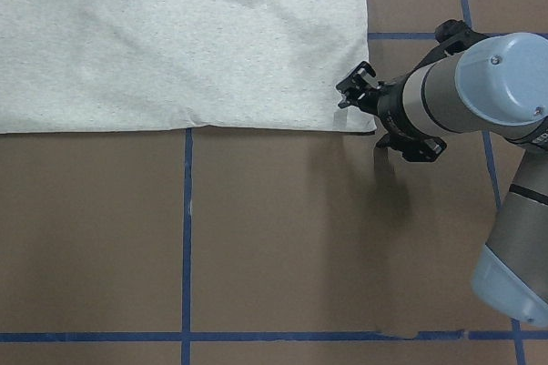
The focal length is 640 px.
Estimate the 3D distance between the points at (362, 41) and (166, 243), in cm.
37.7
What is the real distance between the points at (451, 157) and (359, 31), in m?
0.208
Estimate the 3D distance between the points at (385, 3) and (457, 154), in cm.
24.1
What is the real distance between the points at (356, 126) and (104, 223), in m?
0.354
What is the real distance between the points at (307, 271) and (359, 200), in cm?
11.5
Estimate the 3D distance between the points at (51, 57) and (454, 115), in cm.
53.3
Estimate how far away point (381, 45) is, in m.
0.897
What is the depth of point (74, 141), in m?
0.844
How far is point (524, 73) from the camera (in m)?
0.515
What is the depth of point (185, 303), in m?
0.768
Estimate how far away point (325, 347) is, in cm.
75.7
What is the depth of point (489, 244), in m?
0.586
